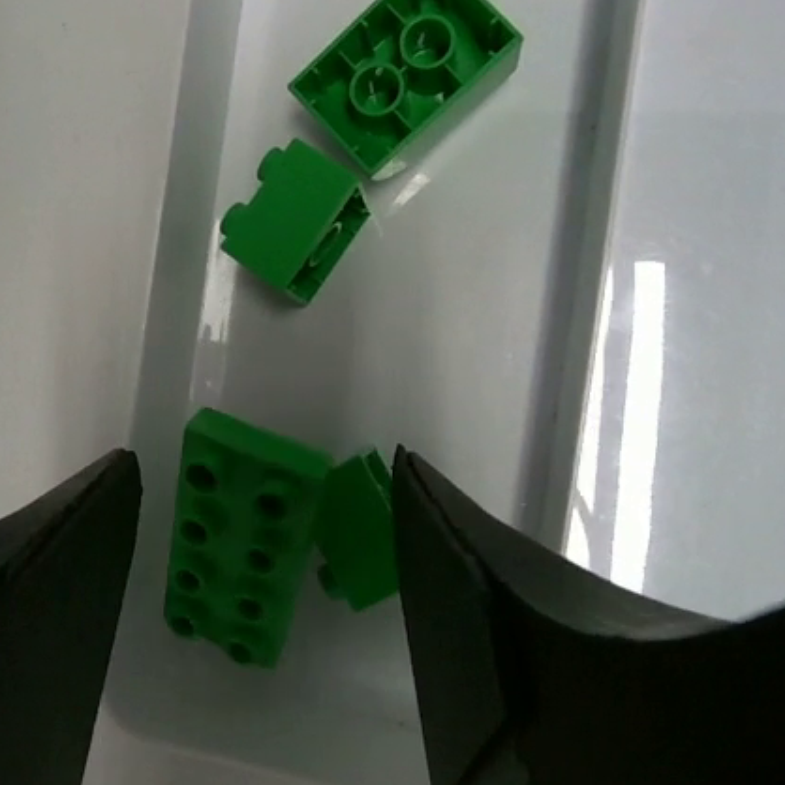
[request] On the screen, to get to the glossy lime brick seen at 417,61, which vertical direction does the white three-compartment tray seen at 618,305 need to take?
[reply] Up.
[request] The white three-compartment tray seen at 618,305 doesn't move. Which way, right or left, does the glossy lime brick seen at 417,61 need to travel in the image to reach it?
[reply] Right.
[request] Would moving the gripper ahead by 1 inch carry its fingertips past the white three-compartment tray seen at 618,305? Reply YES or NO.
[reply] NO.
